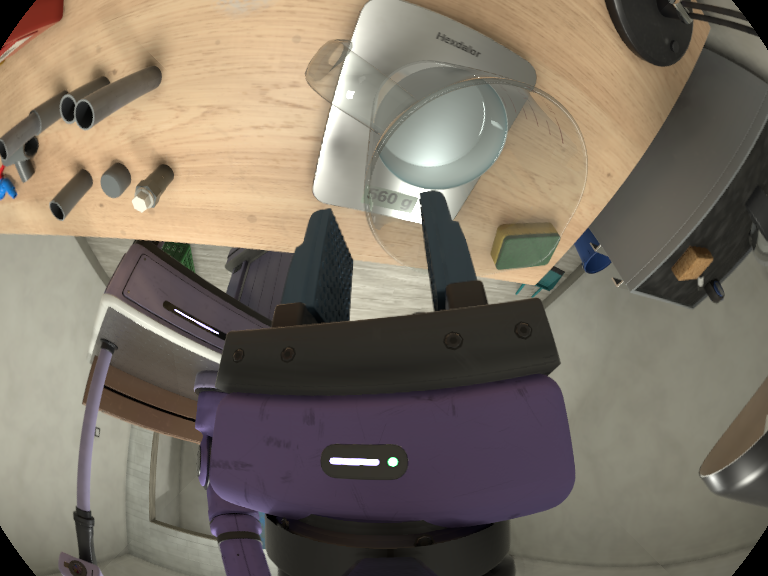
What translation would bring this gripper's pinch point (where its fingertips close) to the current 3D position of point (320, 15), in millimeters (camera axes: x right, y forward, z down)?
(-51, 10, -195)

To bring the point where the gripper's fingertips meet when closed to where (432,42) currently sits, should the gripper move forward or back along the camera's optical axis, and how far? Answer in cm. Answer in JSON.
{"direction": "forward", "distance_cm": 2.5}

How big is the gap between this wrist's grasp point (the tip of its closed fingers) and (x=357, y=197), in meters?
0.17

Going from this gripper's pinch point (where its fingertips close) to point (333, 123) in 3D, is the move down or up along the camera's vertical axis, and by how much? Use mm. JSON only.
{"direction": "up", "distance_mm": 120}

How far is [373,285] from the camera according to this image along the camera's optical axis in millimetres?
1853

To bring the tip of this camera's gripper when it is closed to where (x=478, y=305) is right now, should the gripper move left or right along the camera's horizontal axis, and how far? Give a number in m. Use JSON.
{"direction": "right", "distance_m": 0.027}

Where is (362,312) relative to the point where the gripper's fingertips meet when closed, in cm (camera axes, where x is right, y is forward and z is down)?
(-16.7, 199.2, 21.9)

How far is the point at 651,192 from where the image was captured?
271 mm

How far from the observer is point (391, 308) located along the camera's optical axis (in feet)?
6.90

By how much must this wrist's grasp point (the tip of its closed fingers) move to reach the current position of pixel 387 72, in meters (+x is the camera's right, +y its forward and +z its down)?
(0.004, 0.047, -0.150)

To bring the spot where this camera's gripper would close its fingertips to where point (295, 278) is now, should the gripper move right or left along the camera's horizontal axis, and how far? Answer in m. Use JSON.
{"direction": "left", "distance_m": 0.031}

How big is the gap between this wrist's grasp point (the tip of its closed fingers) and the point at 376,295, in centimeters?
182.4

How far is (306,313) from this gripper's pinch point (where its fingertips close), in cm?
6.1

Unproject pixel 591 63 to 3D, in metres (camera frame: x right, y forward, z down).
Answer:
(0.219, 0.155, -0.236)

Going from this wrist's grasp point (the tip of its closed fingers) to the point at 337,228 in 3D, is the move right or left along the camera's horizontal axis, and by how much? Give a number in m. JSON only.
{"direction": "left", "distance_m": 0.021}

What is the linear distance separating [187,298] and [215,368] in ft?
0.52

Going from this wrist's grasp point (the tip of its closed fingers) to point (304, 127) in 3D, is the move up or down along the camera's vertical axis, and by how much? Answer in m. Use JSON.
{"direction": "up", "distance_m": 0.128}

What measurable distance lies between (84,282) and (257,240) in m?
2.26

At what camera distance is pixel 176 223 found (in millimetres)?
290

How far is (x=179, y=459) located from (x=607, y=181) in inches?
175.76
